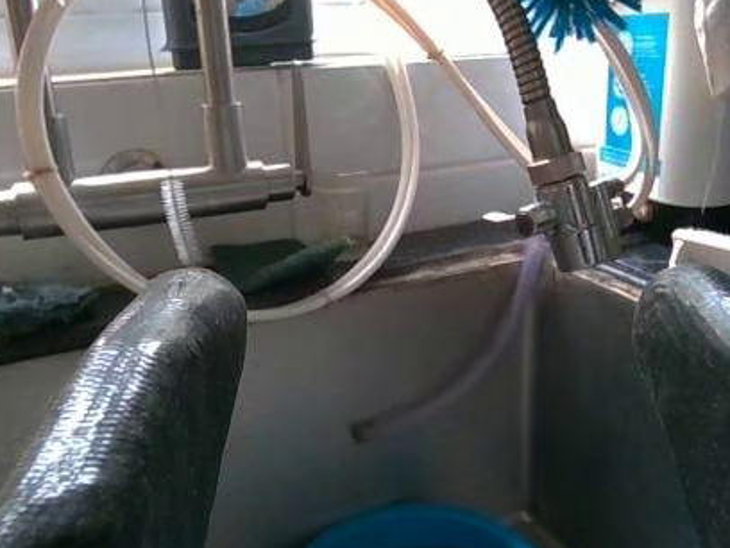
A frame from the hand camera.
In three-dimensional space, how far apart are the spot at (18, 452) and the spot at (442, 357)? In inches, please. About 17.2 in.
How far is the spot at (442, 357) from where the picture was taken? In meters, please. The camera is 0.490 m from the spot at (442, 357).
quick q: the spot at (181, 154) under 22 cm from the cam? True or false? false
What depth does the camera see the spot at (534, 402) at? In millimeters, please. The camera is 514 mm from the spot at (534, 402).
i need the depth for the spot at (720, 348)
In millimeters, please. 78 mm or so.
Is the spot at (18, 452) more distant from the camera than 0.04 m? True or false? true
